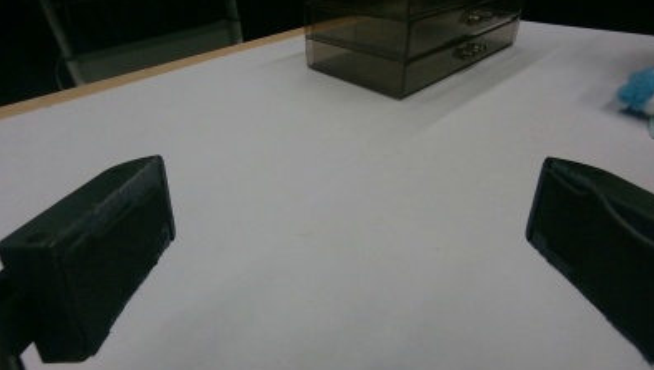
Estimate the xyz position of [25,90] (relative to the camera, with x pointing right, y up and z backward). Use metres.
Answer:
(-1.262, 0.396, -1.481)

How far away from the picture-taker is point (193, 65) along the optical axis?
441 millimetres

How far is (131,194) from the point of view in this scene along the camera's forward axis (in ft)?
0.247

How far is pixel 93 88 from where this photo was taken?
1.290 feet

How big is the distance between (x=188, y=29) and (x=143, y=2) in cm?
21.5

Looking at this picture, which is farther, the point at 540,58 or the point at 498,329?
the point at 540,58

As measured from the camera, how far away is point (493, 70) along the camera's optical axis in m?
0.395

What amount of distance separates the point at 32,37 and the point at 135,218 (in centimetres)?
186.9

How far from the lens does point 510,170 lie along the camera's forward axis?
0.243m

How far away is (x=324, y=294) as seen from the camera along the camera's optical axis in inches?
6.61

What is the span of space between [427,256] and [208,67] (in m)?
0.366

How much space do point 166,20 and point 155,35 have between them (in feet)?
0.294

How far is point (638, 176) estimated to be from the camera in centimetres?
23.2

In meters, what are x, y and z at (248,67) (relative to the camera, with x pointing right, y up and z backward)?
(-0.095, 0.142, -0.431)

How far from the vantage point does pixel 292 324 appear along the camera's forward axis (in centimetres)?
15.6

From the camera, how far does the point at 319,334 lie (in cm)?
15.2

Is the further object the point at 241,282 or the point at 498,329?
the point at 241,282

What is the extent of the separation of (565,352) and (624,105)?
0.279m

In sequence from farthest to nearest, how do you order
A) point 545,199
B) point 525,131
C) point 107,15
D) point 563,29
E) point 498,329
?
point 107,15 → point 563,29 → point 525,131 → point 498,329 → point 545,199

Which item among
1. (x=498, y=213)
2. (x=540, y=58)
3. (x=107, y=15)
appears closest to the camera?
(x=498, y=213)

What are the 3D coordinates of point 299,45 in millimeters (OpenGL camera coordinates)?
(-38, 192, -494)

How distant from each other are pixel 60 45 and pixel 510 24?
170.2cm

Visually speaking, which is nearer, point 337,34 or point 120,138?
point 120,138
